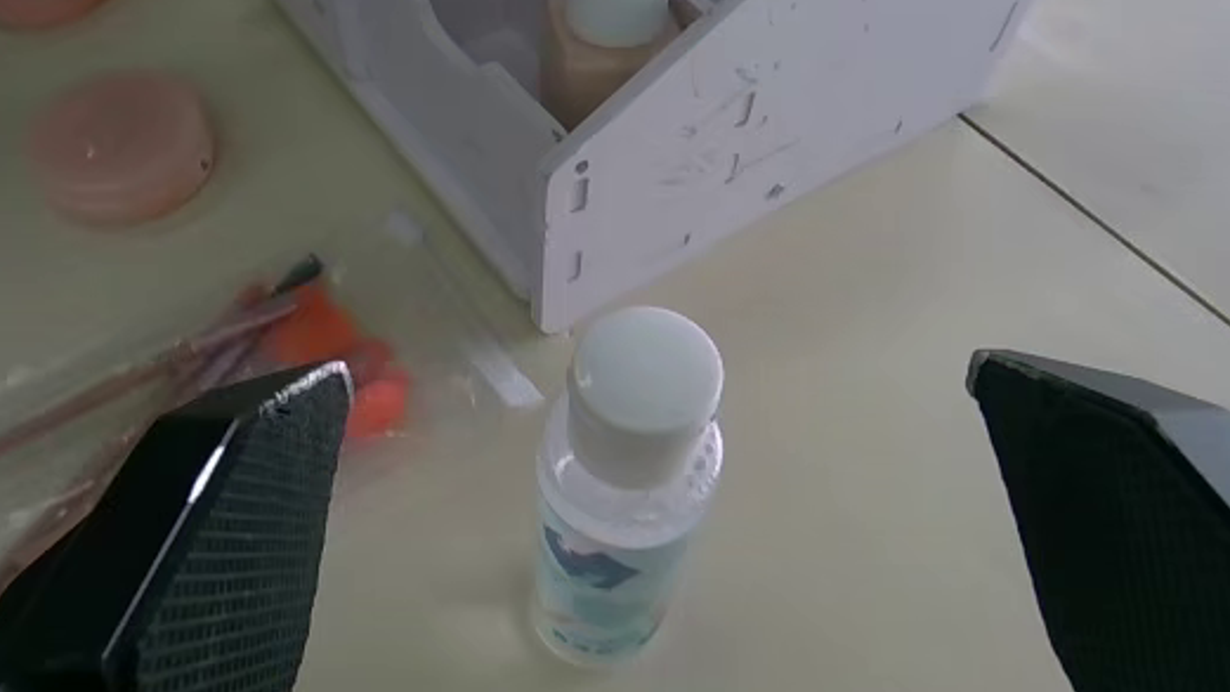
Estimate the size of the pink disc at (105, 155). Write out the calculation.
Physical span: about 5.0 cm
Opposite edges: (40, 179), (207, 119)
Span in the image = sqrt((207 - 40)^2 + (179 - 119)^2) = 177 px
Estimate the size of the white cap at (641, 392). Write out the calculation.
Physical span: about 2.8 cm
Opposite edges: (612, 481), (668, 313)
Span in the image = sqrt((668 - 612)^2 + (481 - 313)^2) = 177 px
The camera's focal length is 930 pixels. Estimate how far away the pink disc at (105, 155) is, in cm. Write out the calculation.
Depth = focal length * physical span / span in the image = 930 * 5.0 / 177 = 26.3 cm
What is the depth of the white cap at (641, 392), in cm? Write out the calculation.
Depth = focal length * physical span / span in the image = 930 * 2.8 / 177 = 14.7 cm
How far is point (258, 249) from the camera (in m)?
0.27
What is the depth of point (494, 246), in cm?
26.4
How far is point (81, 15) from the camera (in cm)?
33.1
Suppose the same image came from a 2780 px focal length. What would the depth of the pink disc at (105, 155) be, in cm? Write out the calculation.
Depth = focal length * physical span / span in the image = 2780 * 5.0 / 177 = 78.5 cm
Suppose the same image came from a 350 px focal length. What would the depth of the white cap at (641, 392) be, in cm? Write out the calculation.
Depth = focal length * physical span / span in the image = 350 * 2.8 / 177 = 5.5 cm
